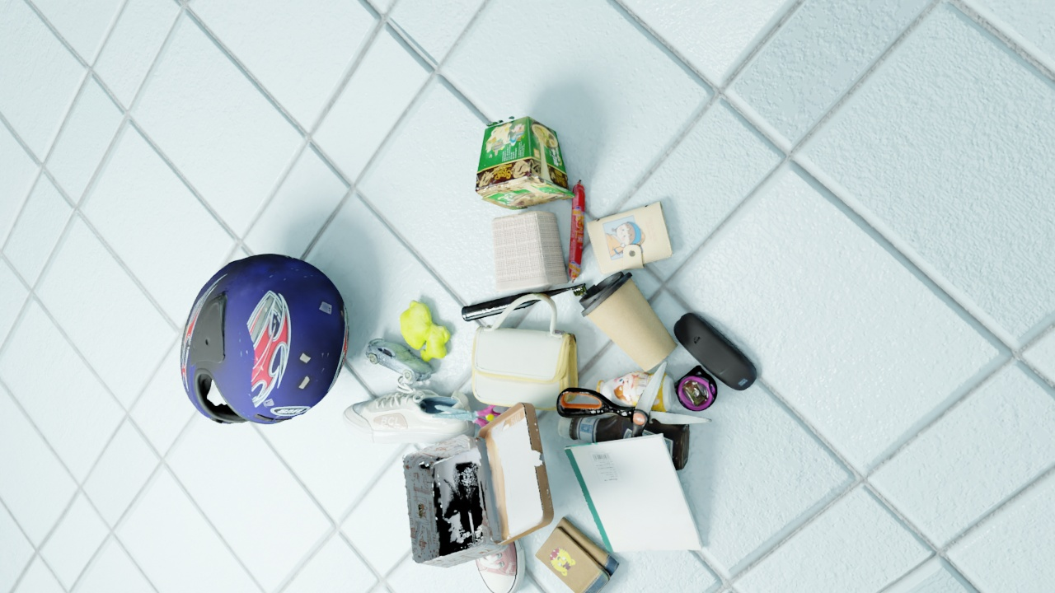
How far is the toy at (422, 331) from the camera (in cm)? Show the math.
Edges: (404, 310), (444, 356)
Real span: about 10.2 cm
Span in pixels = sqrt((444 - 404)^2 + (356 - 310)^2) = 61 px
Focal length: about 760 px
Depth = focal length * real span / span in pixels = 760 * 10.2 / 61 = 127.1 cm
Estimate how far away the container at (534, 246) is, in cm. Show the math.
Edges: (530, 211), (530, 291)
Real span: about 12.1 cm
Span in pixels = 291 - 211 = 80 px
Depth = focal length * real span / span in pixels = 760 * 12.1 / 80 = 115.0 cm
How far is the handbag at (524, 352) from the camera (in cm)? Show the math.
Edges: (540, 293), (540, 409)
Real span: about 18.0 cm
Span in pixels = 409 - 293 = 116 px
Depth = focal length * real span / span in pixels = 760 * 18.0 / 116 = 117.9 cm
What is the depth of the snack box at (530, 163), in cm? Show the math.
Edges: (475, 190), (572, 190)
Real span: about 14.2 cm
Span in pixels = 572 - 475 = 97 px
Depth = focal length * real span / span in pixels = 760 * 14.2 / 97 = 111.3 cm
